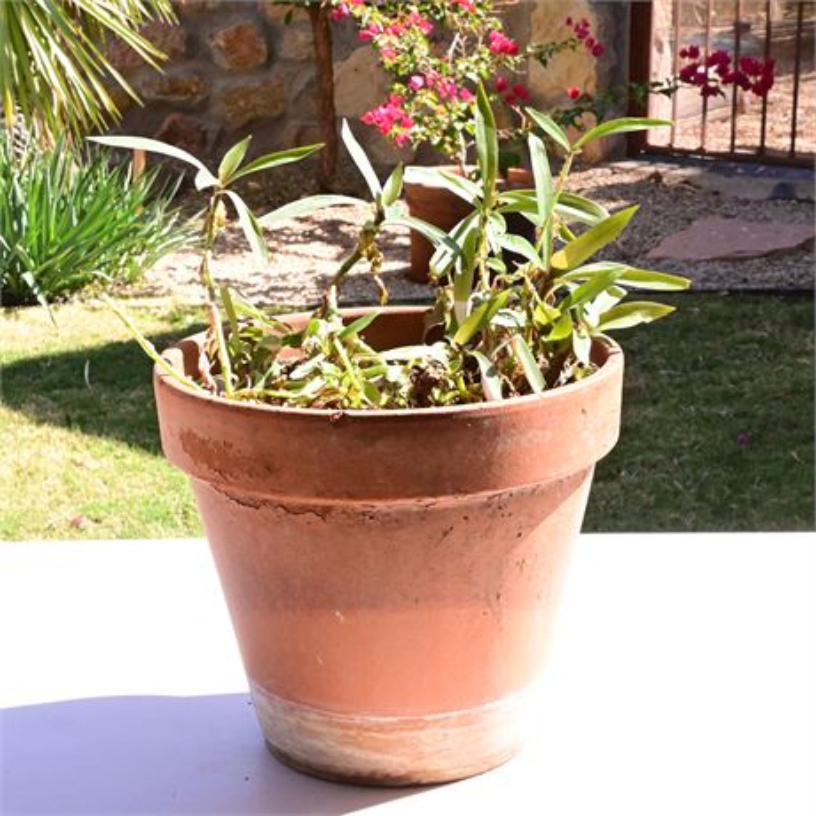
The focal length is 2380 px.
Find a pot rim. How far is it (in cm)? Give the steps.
Pixel: (394, 412)
Opposite edges: (156, 380), (614, 376)
Span in pixels = √((614 − 156)² + (380 − 376)²) = 458 px
Physical span ≈ 29.9 cm
Depth = focal length × physical span ÷ span in pixels = 2380 × 29.9 ÷ 458 = 155.4 cm
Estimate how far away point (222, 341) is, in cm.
155.1
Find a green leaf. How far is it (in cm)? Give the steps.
Pixel: (164, 151)
Opposite edges: (89, 137), (217, 180)
Span in pixels = √((217 − 89)² + (180 − 137)²) = 135 px
Physical span ≈ 8.5 cm
Depth = focal length × physical span ÷ span in pixels = 2380 × 8.5 ÷ 135 = 149.9 cm
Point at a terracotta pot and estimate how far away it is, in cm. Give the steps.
Pixel: (392, 561)
Opposite edges: (378, 781), (407, 309)
Span in pixels = √((407 − 378)² + (781 − 309)²) = 473 px
Physical span ≈ 29.6 cm
Depth = focal length × physical span ÷ span in pixels = 2380 × 29.6 ÷ 473 = 148.9 cm
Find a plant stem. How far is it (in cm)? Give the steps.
Pixel: (213, 291)
Opposite edges: (210, 197), (227, 396)
Span in pixels = √((227 − 210)² + (396 − 197)²) = 200 px
Physical span ≈ 13.0 cm
Depth = focal length × physical span ÷ span in pixels = 2380 × 13.0 ÷ 200 = 154.7 cm
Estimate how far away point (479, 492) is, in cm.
145.4
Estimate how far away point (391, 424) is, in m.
1.430
